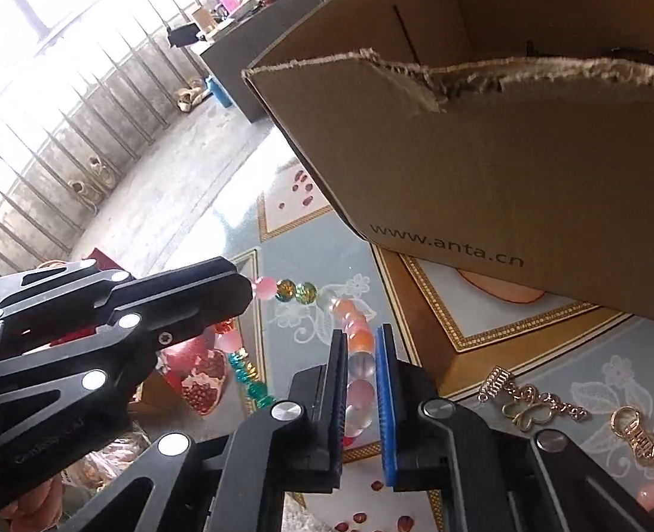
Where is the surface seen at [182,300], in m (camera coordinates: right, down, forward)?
(-0.049, 0.012, 0.117)

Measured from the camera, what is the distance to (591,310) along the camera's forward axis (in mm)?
133

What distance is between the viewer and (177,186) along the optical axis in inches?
58.39

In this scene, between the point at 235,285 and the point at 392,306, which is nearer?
the point at 235,285

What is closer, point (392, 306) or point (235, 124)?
point (392, 306)

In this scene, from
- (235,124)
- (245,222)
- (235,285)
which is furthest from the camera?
(235,124)

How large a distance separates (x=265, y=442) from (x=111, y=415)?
0.134 feet

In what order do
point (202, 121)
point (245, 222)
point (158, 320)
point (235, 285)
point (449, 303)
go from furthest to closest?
point (202, 121) → point (245, 222) → point (449, 303) → point (235, 285) → point (158, 320)

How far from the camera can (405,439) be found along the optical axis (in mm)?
73

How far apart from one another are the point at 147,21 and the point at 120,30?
0.620ft

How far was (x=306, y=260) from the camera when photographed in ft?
0.744

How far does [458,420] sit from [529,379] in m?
0.085

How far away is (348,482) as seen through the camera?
14.7cm

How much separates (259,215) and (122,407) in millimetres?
211

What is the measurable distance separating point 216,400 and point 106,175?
2.341 m

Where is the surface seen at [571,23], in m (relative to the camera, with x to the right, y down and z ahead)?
(0.185, -0.187, 0.191)

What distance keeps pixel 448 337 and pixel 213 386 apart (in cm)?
13.3

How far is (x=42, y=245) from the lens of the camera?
181.5 cm

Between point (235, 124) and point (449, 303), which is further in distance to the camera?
point (235, 124)

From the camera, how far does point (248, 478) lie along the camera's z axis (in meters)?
0.059

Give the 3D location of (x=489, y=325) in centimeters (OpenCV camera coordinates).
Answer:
(7.3, 2.8, 15.5)

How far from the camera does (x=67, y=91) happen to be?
1.633 meters

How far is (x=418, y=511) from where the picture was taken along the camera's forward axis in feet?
0.413
